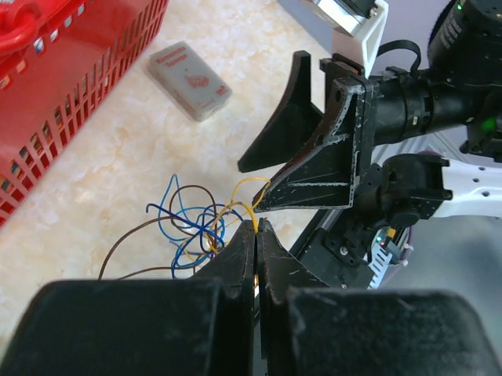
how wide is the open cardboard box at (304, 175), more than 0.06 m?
Not in the image
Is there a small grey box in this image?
Yes
